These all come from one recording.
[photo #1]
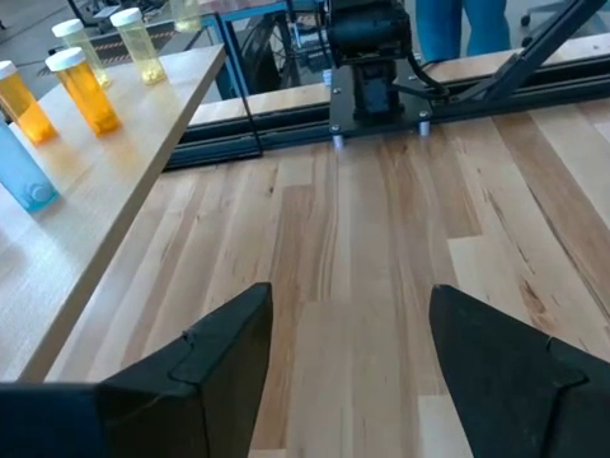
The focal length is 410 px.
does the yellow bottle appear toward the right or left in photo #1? Left.
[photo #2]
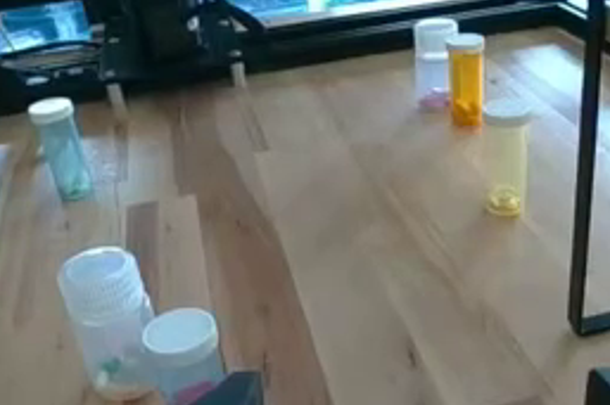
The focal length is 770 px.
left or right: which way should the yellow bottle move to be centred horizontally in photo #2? Left.
